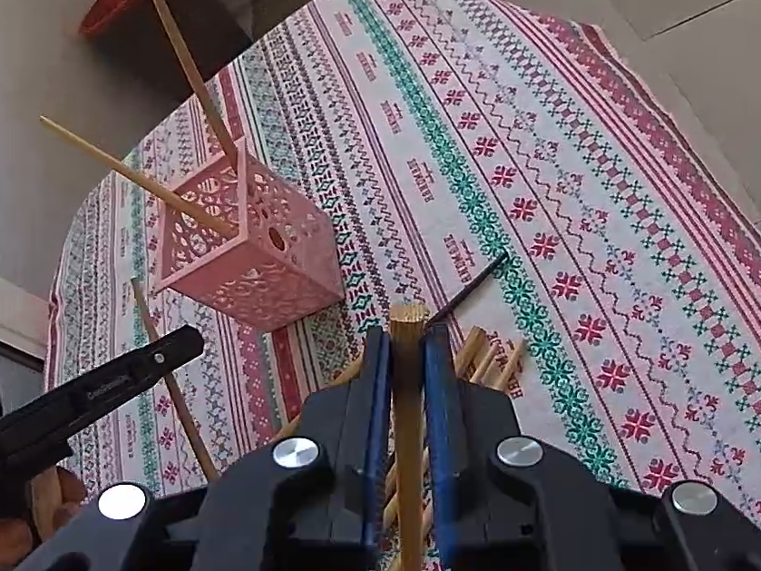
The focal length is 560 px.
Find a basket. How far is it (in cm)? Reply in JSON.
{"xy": [254, 253], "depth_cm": 29.9}
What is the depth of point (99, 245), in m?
0.56
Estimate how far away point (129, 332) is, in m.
0.46
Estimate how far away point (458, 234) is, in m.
0.35
